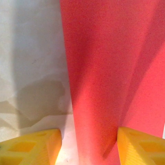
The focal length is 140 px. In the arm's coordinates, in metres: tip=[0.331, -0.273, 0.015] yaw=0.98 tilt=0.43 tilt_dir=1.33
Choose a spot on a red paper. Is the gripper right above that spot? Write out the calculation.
Red paper: at (115, 51)
Going straight down, the gripper lands at: (86, 132)
Gap right in the image ~ 0.020 m
Gap up in the image ~ 0.054 m
Image right, in the arm's axes = (cos(yaw), sin(yaw)) = (cos(0.98), sin(0.98)) = (0.557, 0.830)
Image up, in the arm's axes = (-sin(yaw), cos(yaw)) = (-0.830, 0.557)
Move = gap right * image right + gap up * image up = 0.020 * (0.557, 0.830) + 0.054 * (-0.830, 0.557) = (-0.034, 0.047) m
Goal = tip + move = (0.331, -0.273) + (-0.034, 0.047) = (0.297, -0.226) m
Distance to move = sqrt((-0.034)**2 + 0.047**2) = 0.058 m
Lined up (within 0.02 m)? 0.058 >= 0.02, so no
